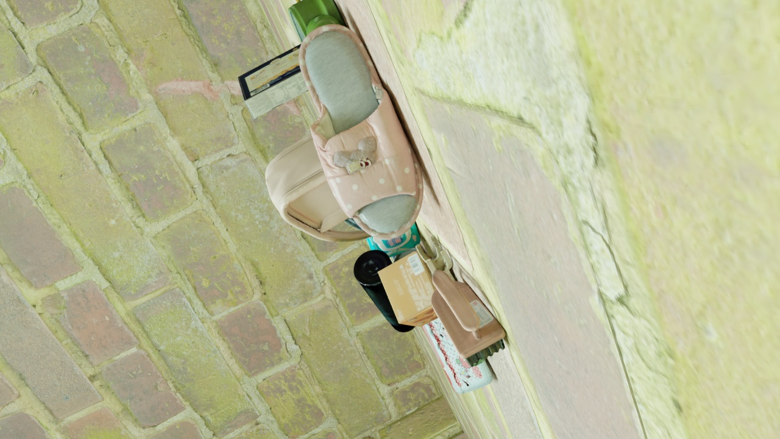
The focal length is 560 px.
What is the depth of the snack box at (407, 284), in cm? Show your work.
Opposite edges: (399, 259), (425, 324)
Physical span across the line of sight ≈ 11.3 cm
Span in the image = √((425 - 399)² + (324 - 259)²) = 70 px
Distance from the camera = focal length × physical span / span in the image = 560 × 11.3 / 70 = 90.4 cm
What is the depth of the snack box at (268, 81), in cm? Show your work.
Opposite edges: (300, 45), (253, 118)
Physical span across the line of sight ≈ 17.7 cm
Span in the image = √((300 - 253)² + (118 - 45)²) = 87 px
Distance from the camera = focal length × physical span / span in the image = 560 × 17.7 / 87 = 113.9 cm
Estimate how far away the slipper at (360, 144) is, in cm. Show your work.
Opposite edges: (312, 31), (399, 236)
Physical span across the line of sight ≈ 27.3 cm
Span in the image = √((399 - 312)² + (236 - 31)²) = 223 px
Distance from the camera = focal length × physical span / span in the image = 560 × 27.3 / 223 = 68.6 cm
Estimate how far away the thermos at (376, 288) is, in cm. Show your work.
Opposite edges: (370, 250), (397, 331)
Physical span across the line of sight ≈ 16.0 cm
Span in the image = √((397 - 370)² + (331 - 250)²) = 85 px
Distance from the camera = focal length × physical span / span in the image = 560 × 16.0 / 85 = 105.4 cm
